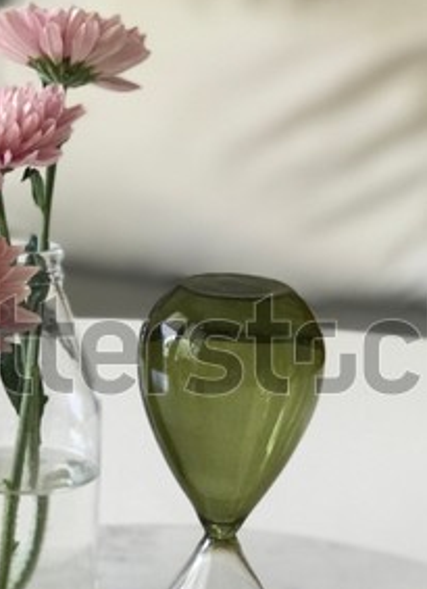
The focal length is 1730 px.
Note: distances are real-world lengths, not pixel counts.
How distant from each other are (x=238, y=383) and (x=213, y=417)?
2cm

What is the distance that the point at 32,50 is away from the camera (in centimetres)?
69

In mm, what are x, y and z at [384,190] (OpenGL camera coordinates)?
(173, 105, -1775)

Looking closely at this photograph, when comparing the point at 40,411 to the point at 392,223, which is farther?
the point at 392,223

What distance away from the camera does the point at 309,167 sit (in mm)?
1765

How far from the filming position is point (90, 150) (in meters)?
1.78

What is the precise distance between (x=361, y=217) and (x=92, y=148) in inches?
11.2

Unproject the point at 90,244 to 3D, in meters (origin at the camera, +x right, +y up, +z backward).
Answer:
(-0.13, 0.05, -1.82)

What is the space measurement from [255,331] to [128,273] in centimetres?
119

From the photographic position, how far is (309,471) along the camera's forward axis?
41.2 inches

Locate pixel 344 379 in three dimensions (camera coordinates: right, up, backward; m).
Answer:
(0.09, -0.06, -1.20)

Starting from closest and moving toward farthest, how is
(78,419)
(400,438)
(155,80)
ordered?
(78,419) < (400,438) < (155,80)

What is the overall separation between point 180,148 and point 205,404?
1123 millimetres

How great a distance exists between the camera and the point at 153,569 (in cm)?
86

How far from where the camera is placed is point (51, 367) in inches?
29.1

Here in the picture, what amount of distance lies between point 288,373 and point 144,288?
1.16 metres

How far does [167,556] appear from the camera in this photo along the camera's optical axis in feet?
2.87

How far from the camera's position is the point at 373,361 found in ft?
4.01

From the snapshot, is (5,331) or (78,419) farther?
(78,419)

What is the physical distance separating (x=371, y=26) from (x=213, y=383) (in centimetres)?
120

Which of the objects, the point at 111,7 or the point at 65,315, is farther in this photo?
the point at 111,7

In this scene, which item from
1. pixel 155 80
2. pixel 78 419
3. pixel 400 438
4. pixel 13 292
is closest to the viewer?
pixel 13 292

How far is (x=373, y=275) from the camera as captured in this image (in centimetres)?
179
